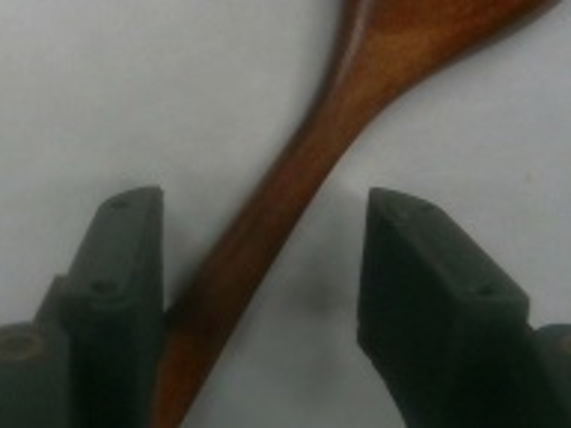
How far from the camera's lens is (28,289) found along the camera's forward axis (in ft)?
0.369

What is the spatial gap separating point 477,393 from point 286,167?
0.050m

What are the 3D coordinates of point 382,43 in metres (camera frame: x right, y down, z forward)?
(0.015, -0.027, 0.105)

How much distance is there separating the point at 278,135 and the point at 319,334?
0.123ft

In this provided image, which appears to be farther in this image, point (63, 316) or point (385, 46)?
point (385, 46)

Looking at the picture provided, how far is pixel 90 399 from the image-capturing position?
68 mm

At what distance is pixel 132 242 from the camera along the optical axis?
77 mm

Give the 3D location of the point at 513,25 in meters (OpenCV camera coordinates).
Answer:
(0.036, -0.030, 0.107)

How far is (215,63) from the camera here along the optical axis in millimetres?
110

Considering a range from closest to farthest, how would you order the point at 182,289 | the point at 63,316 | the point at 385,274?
the point at 63,316 → the point at 385,274 → the point at 182,289

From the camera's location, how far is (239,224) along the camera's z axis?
4.38 inches

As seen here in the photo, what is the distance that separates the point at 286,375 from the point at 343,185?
3.7 cm

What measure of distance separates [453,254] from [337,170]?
0.040 m

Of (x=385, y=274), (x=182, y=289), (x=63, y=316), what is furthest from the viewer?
(x=182, y=289)

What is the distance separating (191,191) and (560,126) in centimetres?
6.6

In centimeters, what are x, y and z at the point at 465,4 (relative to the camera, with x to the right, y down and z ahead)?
(2.7, -3.2, 10.3)

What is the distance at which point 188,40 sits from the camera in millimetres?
108

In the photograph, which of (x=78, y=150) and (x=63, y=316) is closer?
(x=63, y=316)

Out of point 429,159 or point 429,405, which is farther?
point 429,159

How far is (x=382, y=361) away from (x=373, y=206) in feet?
0.069

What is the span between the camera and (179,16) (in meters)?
0.107

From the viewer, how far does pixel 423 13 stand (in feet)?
0.338

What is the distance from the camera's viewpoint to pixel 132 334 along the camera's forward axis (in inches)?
2.64
